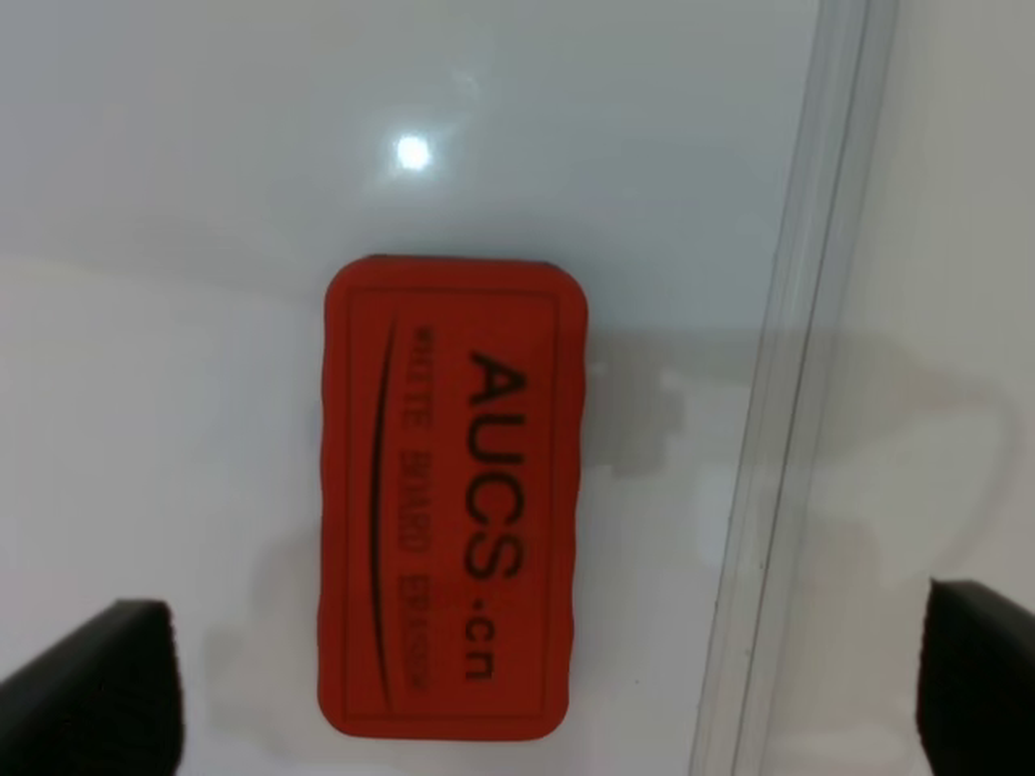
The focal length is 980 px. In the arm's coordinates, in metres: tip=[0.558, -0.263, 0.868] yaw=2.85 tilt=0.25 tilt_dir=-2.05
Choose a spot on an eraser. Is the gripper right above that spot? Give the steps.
Eraser: at (450, 492)
Spot straight below the gripper: (494, 454)
Offset right in the picture ≈ -0.010 m
Offset up in the picture ≈ -0.009 m
Picture right, in the arm's axes = (cos(yaw), sin(yaw)) = (cos(2.85), sin(2.85)) = (-0.958, 0.287)
Picture up, in the arm's axes = (-sin(yaw), cos(yaw)) = (-0.287, -0.958)
Move = offset right * picture right + offset up * picture up = -0.010 * (-0.958, 0.287) + (-0.009) * (-0.287, -0.958) = (0.012, 0.006) m
Target = tip + move = (0.558, -0.263) + (0.012, 0.006) = (0.570, -0.257) m
Distance to move = sqrt(0.012^2 + 0.006^2) = 0.013 m
Lined up (within 0.02 m)? 0.013 < 0.02, so yes
